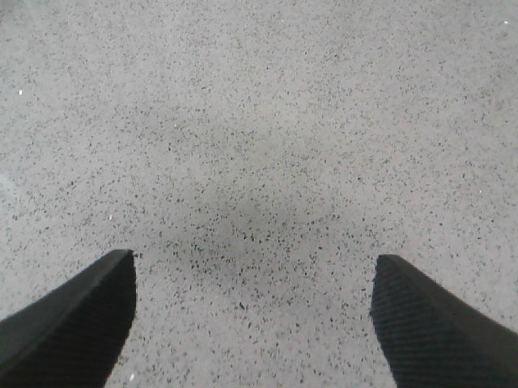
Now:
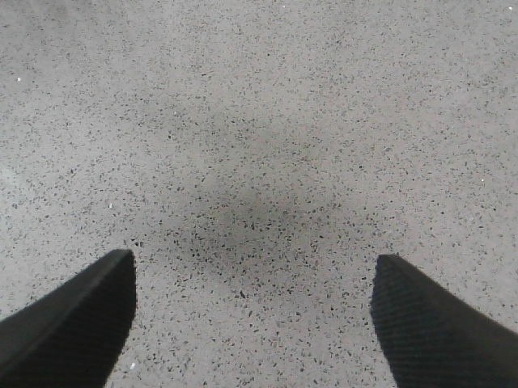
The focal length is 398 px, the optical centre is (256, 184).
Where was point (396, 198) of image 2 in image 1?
[394, 209]
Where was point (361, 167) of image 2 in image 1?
[359, 179]
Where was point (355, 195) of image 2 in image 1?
[354, 206]
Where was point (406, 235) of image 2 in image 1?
[405, 246]
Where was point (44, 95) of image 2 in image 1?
[45, 108]
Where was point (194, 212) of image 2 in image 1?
[194, 223]
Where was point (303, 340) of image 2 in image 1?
[303, 352]
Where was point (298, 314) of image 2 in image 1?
[297, 325]
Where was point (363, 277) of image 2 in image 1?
[363, 289]
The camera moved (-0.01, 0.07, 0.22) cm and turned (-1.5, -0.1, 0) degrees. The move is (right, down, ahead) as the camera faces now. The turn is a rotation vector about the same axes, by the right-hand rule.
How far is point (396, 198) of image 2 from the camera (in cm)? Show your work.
Match in image 1: (394, 209)
Lens distortion: small
Corrected for the turn = (394, 209) rotated by (1.5, 0.1, 0) degrees = (395, 199)
Shift in x = 395 − 396 = -1 px, too small to triangulate
Depth by eye ≈ 31.2 cm
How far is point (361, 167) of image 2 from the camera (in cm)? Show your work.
Match in image 1: (359, 179)
Lens distortion: small
Corrected for the turn = (359, 179) rotated by (1.5, 0.1, 0) degrees = (360, 169)
Shift in y = 169 − 167 = 2 px, too small to triangulate
Depth by eye ≈ 32.3 cm
